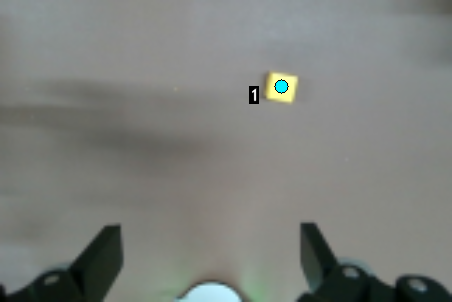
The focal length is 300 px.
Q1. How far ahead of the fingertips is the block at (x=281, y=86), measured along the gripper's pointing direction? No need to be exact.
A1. about 42 cm

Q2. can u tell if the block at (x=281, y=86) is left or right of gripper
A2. right

